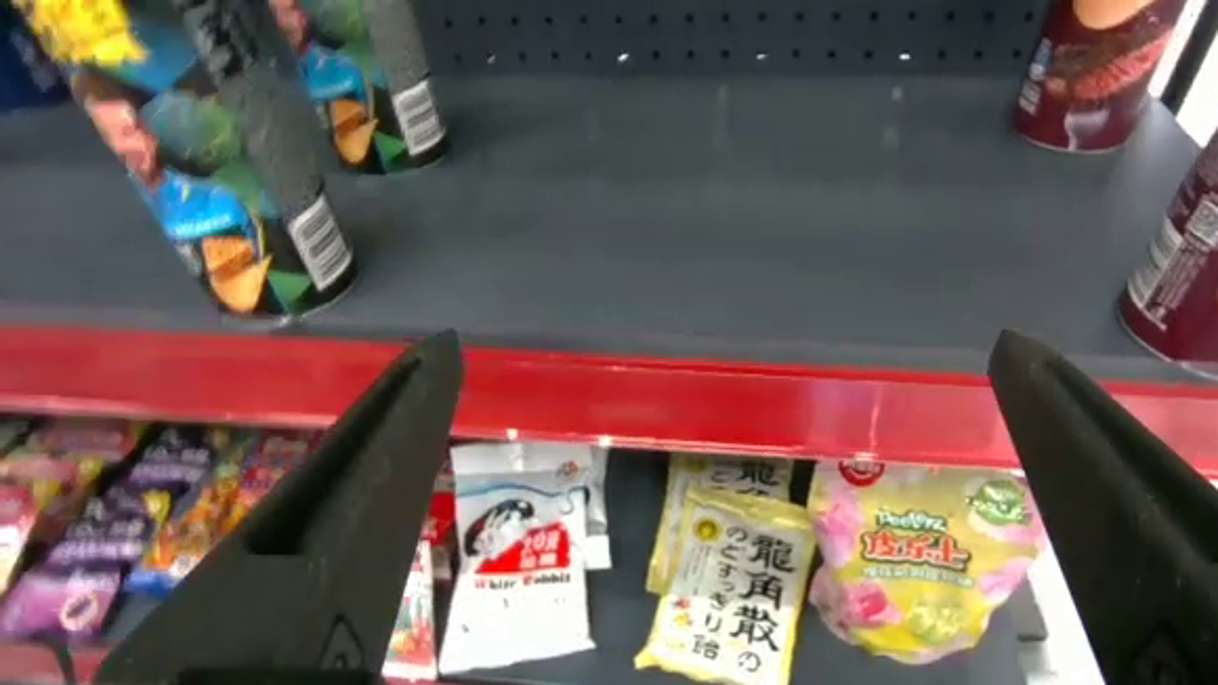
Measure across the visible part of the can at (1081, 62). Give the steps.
Real span ≈ 6.2 cm
Edge pixels: (1037, 46), (1148, 86)
Span in pixels = √((1148 − 1037)² + (86 − 46)²) = 118 px
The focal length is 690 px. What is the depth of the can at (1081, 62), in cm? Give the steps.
Depth = focal length × real span / span in pixels = 690 × 6.2 / 118 = 36.3 cm
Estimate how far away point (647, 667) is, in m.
0.611
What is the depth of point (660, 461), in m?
0.748
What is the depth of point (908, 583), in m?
0.560
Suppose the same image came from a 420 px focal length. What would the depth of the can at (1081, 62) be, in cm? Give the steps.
Depth = focal length × real span / span in pixels = 420 × 6.2 / 118 = 22.1 cm
